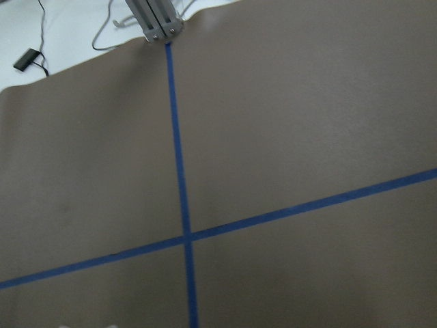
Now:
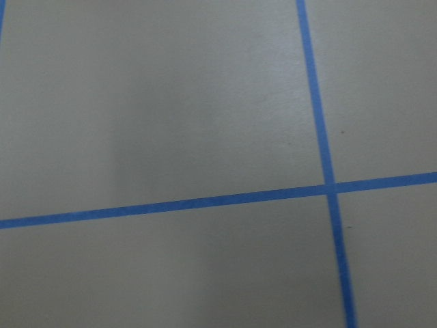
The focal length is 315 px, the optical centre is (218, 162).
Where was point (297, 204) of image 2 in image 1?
out of view
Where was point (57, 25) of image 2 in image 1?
[256, 71]
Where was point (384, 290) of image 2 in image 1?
out of view
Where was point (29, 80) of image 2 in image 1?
[245, 114]
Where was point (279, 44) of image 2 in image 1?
out of view
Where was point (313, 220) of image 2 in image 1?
out of view
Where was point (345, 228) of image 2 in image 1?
out of view
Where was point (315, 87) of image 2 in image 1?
out of view
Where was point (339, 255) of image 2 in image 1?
out of view
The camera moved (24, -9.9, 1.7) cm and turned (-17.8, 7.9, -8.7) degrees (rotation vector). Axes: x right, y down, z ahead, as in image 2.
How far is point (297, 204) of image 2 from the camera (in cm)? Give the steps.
In image 1: out of view, so can't triangulate
Estimated depth: about 31.6 cm
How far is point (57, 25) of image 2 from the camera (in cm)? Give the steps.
In image 1: (256, 71)
Lens distortion: small
Corrected for the turn = (256, 71) rotated by (17.8, -7.9, 8.7) degrees = (238, -43)
Disparity in x = 238 - 57 = 181 px
Pixels from centre = 238 - 218 = 20 px
Depth = (focal length * move right - pixels from centre * move ahead) / disparity = (315 * 24 - 20 * 1.7) / 181 = (7560 - 34) / 181 = 7526 / 181 = 41.6 cm
